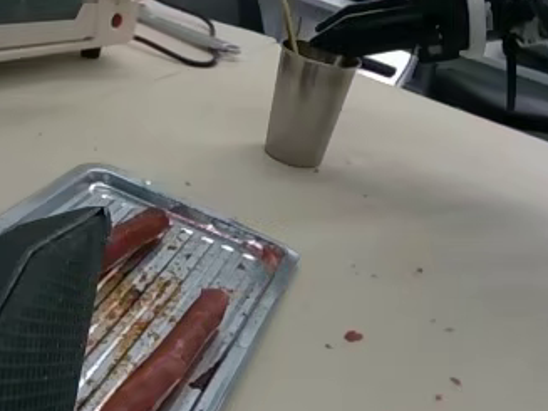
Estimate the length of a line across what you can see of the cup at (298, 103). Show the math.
Physical size ≈ 5.1 cm
Edge pixels: (274, 96), (338, 117)
Apparent size = √((338 − 274)² + (117 − 96)²) = 67 px
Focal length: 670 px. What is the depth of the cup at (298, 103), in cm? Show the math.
Depth = focal length × physical size ÷ apparent size = 670 × 5.1 ÷ 67 = 51.0 cm
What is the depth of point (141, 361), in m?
0.280
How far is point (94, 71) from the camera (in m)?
0.606
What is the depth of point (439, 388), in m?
0.311
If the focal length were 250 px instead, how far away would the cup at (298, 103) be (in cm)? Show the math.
Depth = focal length × physical size ÷ apparent size = 250 × 5.1 ÷ 67 = 19.0 cm
